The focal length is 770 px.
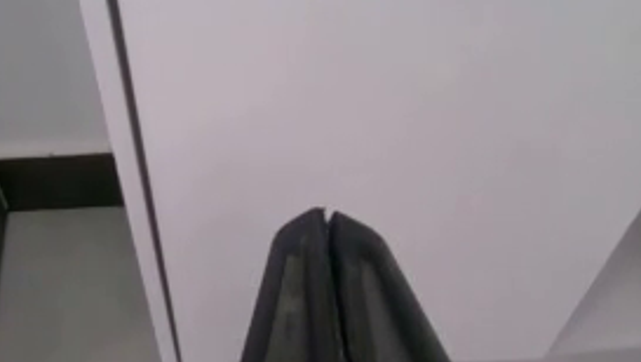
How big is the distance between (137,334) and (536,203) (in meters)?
0.353

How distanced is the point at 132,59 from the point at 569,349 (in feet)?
1.102

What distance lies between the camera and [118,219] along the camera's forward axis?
0.654m

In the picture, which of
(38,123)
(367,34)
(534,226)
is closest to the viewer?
(367,34)

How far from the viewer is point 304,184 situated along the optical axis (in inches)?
12.80

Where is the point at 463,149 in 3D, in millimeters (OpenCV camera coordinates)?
(57, -12, 320)

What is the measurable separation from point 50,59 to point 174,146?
291 mm

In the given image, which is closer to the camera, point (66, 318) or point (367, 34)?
point (367, 34)

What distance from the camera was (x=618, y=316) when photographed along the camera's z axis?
1.612 ft

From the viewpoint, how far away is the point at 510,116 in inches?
12.18

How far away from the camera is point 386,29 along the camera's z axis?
0.271 m

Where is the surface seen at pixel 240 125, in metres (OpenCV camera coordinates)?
(-0.031, -0.020, 0.297)

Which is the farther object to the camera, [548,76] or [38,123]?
[38,123]

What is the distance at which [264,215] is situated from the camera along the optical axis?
1.106 feet

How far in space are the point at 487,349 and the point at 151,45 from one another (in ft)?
0.930

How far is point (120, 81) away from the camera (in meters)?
0.275

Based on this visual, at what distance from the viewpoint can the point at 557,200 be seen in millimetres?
353

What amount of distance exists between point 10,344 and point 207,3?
0.419 m

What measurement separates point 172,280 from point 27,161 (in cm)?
29.6

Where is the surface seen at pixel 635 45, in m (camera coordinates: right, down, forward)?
(0.112, -0.047, 0.291)

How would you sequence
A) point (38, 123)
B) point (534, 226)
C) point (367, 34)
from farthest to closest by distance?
point (38, 123) > point (534, 226) > point (367, 34)

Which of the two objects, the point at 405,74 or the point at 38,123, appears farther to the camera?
the point at 38,123

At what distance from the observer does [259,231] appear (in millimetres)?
345
